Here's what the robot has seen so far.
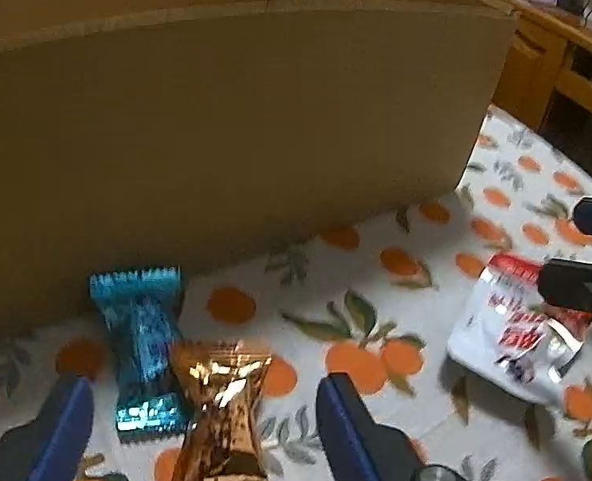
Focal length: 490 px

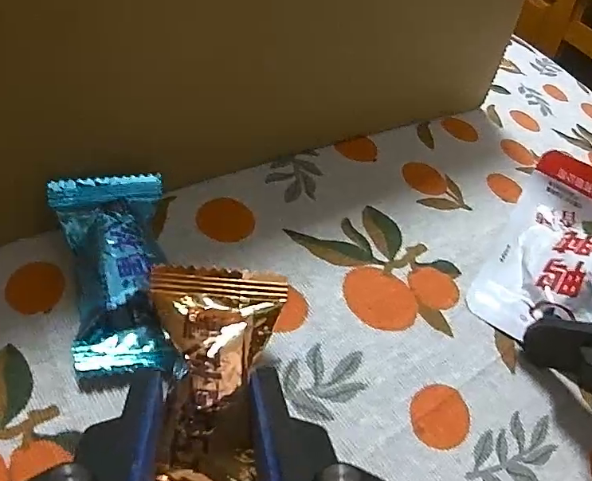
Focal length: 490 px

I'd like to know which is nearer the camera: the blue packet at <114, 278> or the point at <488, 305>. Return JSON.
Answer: {"answer": "blue packet at <114, 278>"}
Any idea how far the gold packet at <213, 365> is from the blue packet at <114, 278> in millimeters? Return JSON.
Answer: {"answer_mm": 38}
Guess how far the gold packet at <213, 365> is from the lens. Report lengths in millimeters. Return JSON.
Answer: {"answer_mm": 114}
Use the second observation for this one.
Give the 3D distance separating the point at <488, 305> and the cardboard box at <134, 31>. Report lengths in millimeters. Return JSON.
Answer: {"answer_mm": 145}
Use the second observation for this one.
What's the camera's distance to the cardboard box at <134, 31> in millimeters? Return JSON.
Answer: {"answer_mm": 117}
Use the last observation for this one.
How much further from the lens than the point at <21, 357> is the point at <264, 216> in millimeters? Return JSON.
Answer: {"answer_mm": 55}
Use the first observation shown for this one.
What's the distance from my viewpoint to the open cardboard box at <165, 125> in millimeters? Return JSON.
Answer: {"answer_mm": 152}
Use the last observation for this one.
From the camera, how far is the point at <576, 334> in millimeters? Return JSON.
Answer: {"answer_mm": 135}
